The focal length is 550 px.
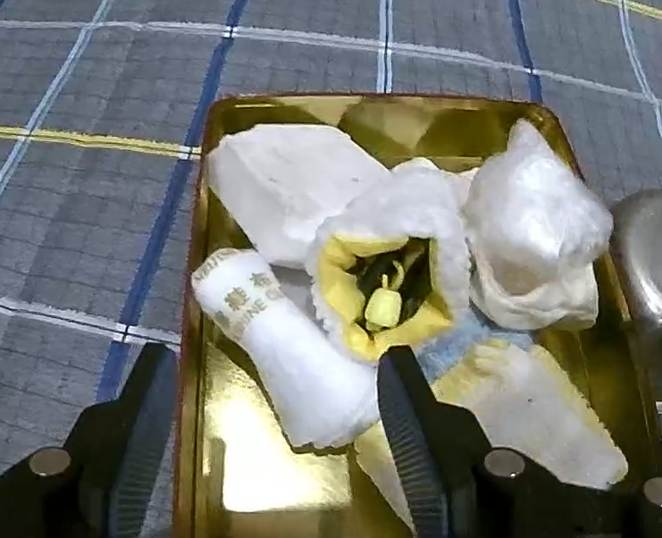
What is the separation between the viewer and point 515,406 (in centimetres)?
16.1

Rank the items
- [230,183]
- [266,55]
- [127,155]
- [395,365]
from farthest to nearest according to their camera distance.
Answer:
[266,55]
[127,155]
[230,183]
[395,365]

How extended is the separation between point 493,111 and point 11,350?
26.0 centimetres

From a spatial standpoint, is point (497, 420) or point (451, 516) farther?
point (497, 420)

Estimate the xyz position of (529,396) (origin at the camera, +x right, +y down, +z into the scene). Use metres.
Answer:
(0.062, 0.041, 0.161)

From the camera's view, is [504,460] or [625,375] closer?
[504,460]

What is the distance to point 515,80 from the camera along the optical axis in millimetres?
334

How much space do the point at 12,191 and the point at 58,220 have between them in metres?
0.038

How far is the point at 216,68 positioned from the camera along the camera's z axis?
318 mm

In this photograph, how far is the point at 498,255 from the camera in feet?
0.631

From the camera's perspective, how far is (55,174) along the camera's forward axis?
271 millimetres

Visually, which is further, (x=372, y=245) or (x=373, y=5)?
(x=373, y=5)

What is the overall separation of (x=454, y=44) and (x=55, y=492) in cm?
35.5

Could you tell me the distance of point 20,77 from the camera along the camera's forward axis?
0.307 metres

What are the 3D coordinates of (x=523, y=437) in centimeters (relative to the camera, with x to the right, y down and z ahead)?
(6.1, 5.4, 16.1)

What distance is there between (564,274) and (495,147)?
0.111m

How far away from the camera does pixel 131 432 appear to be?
0.088 metres

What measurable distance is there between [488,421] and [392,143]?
0.532 feet

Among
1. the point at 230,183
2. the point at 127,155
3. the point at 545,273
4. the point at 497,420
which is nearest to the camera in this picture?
the point at 497,420

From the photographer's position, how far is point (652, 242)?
0.231 m

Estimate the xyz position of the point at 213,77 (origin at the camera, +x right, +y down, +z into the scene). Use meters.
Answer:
(-0.071, -0.116, 0.313)

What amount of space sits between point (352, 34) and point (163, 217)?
0.182m

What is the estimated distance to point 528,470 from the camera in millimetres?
81
